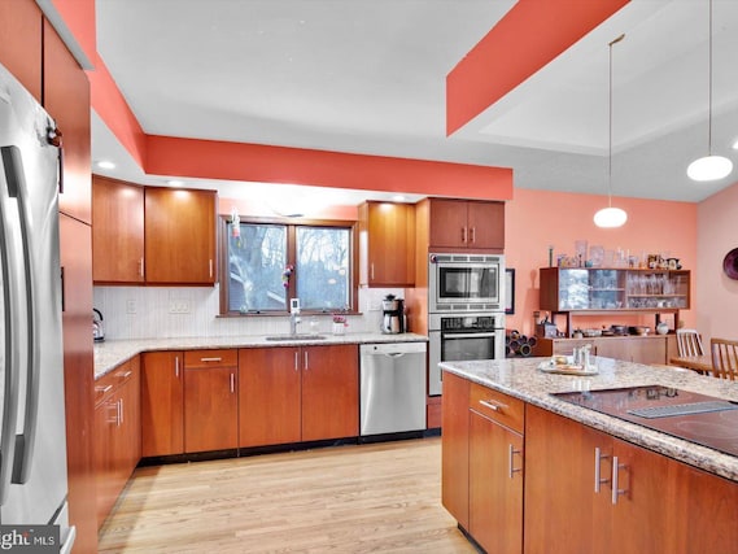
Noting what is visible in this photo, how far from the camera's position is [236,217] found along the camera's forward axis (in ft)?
13.4

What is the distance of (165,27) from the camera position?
6.86ft

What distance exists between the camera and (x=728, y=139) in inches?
183

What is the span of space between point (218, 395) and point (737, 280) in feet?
21.7

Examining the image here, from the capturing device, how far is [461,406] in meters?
2.35

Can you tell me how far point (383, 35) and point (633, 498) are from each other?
2217 mm

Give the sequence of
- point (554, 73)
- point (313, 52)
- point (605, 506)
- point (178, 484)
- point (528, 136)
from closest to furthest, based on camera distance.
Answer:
1. point (605, 506)
2. point (554, 73)
3. point (313, 52)
4. point (178, 484)
5. point (528, 136)

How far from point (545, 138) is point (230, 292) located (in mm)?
3297

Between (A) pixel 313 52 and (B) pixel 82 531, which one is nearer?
(B) pixel 82 531

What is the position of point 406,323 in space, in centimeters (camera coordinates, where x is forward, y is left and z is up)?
(441, -39, -48)

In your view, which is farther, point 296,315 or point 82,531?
point 296,315

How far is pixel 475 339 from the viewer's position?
13.6 ft

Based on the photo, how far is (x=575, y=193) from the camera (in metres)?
5.56

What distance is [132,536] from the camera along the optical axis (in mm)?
2450

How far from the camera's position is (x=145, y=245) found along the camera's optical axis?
367 centimetres

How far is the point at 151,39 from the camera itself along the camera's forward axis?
2.19m

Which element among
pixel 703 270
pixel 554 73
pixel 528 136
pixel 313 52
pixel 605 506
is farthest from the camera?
pixel 703 270

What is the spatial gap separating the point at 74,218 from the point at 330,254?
3.00m

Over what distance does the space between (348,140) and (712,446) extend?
3.16 metres

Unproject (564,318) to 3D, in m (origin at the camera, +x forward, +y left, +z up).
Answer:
(5.34, -2.50, -0.53)

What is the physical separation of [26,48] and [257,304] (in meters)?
3.25

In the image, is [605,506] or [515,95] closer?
[605,506]

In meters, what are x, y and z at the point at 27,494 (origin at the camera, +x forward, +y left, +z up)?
(1.08, 0.83, -0.53)
